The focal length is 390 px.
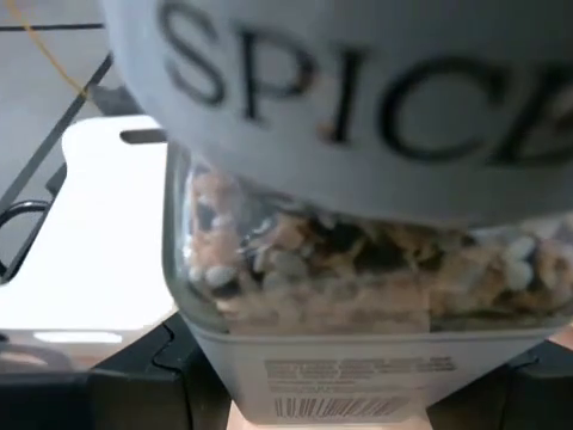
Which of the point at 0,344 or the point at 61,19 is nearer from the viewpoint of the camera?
the point at 0,344

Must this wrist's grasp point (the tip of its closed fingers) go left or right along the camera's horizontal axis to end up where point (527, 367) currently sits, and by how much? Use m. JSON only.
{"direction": "right", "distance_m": 0.028}

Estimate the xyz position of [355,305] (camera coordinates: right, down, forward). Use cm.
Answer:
(0.9, 1.2, 5.2)

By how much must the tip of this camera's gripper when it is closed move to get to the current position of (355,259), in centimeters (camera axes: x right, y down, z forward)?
(0.1, -1.4, -5.8)

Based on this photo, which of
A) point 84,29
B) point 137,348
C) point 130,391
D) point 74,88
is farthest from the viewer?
point 84,29

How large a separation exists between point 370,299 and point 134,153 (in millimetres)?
358

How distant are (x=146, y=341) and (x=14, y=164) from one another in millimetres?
2176

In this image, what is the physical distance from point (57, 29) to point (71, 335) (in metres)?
3.169

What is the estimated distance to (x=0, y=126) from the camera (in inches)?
79.19

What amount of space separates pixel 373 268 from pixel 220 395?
0.153 feet

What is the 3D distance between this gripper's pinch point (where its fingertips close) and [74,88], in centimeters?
249.9

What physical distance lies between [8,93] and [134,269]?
2.495 m

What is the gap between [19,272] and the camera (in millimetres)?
283

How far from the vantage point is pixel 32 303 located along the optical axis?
28.2 cm

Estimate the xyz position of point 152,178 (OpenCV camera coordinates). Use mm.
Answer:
(-136, -37, 389)

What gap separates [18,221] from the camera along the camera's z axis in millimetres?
1466

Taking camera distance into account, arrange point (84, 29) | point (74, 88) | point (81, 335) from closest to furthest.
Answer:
point (81, 335) < point (74, 88) < point (84, 29)

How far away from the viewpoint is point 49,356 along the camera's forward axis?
0.749ft

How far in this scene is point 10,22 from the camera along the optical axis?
9.126 ft

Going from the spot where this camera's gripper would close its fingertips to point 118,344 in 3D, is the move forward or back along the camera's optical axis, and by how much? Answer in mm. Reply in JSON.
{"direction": "forward", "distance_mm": 117}

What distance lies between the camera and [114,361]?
0.061 m

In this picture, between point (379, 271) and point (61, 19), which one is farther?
point (61, 19)

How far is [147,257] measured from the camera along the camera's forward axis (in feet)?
1.128

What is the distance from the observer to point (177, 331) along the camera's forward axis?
2.78 inches

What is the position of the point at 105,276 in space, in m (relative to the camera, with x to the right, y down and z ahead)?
(-0.159, 0.054, 0.336)

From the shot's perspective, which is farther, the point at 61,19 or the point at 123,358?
the point at 61,19

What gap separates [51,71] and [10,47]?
1.834ft
